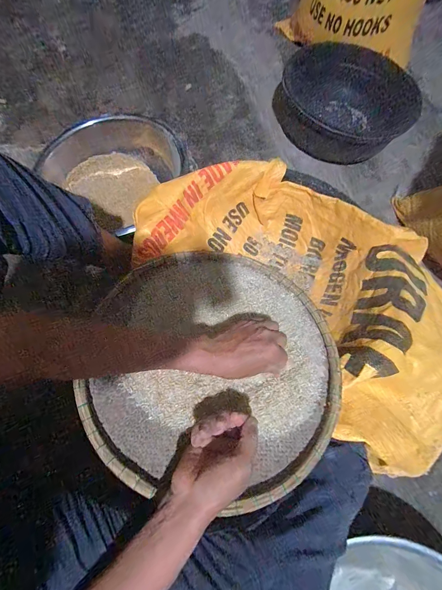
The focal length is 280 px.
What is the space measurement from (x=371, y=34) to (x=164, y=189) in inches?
36.11

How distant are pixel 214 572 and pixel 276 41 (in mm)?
1554

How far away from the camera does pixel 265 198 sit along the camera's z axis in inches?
24.87

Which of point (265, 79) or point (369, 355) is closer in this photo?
point (369, 355)

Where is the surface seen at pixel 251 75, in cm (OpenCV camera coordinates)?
(12.1, -86.4, 110.3)

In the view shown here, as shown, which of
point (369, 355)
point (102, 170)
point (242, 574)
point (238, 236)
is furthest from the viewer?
point (102, 170)

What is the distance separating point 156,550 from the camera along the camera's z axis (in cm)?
27.2

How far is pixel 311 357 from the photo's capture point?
454 mm

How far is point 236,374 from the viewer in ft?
1.234

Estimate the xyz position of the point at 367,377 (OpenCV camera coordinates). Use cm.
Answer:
(22.8, 12.8, 43.5)

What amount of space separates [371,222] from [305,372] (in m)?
0.320

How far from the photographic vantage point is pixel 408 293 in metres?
0.478

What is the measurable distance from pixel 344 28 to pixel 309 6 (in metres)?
0.157

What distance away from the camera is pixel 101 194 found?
0.798 metres

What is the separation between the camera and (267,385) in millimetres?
425

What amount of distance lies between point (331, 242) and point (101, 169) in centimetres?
68.1

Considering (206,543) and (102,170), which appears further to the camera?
(102,170)

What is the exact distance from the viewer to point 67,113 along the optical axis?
999 mm

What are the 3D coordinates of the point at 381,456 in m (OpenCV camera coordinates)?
(0.238, 0.239, 0.416)

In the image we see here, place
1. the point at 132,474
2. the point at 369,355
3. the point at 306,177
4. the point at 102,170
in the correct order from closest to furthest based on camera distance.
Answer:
the point at 132,474
the point at 369,355
the point at 306,177
the point at 102,170

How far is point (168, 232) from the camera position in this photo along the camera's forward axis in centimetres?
56.9

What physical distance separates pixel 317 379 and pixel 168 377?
23.2cm

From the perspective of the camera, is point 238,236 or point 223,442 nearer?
point 223,442
